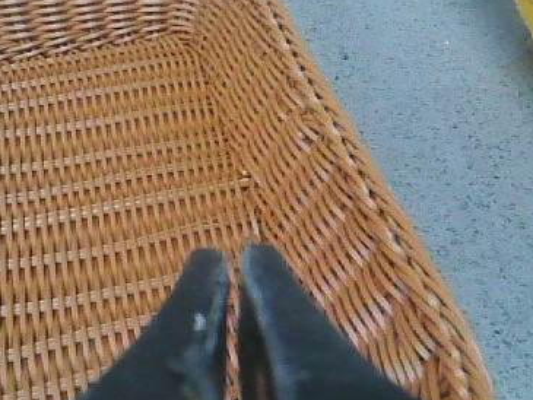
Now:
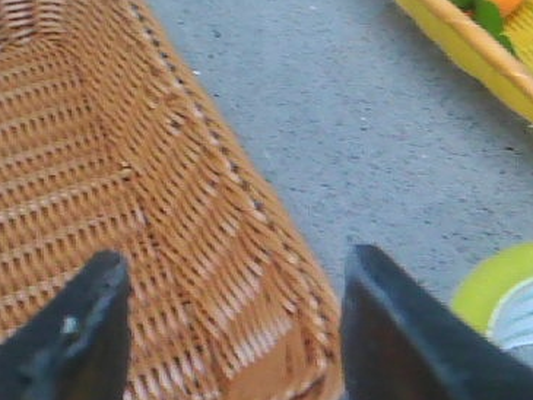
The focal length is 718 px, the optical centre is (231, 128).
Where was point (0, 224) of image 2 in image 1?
[116, 212]
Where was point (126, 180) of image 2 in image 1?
[244, 189]
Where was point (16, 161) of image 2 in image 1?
[137, 153]
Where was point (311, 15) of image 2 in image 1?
[445, 51]
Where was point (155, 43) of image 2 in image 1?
[294, 53]
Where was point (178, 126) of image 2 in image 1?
[311, 141]
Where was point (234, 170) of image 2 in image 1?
[370, 195]
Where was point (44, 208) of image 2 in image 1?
[160, 204]
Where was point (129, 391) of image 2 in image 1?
out of view
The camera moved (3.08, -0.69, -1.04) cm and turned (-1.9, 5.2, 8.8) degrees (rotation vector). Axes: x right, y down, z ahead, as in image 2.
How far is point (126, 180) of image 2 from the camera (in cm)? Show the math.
Match in image 1: (244, 189)
Lens distortion: small
With the camera's turn undone = (244, 189) rotated by (1.9, -5.2, -8.8) degrees = (186, 168)
Disparity in x = 186 − 126 = 60 px
Pixels from centre = 186 − 231 = -45 px
Depth = (focal length × move right − pixels from centre × move ahead) ÷ disparity = (718 × 3.08 − (-45) × (-1.04)) ÷ 60 = (2211.44 − 46.8) ÷ 60 = 2164.64 ÷ 60 = 36.1 cm
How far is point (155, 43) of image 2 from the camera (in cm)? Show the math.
Match in image 1: (294, 53)
Lens distortion: small
With the camera's turn undone = (294, 53) rotated by (1.9, -5.2, -8.8) degrees = (215, 25)
Disparity in x = 215 − 155 = 60 px
Pixels from centre = 215 − 231 = -16 px
Depth = (focal length × move right − pixels from centre × move ahead) ÷ disparity = (718 × 3.08 − (-16) × (-1.04)) ÷ 60 = (2211.44 − 16.64) ÷ 60 = 2194.8 ÷ 60 = 36.6 cm
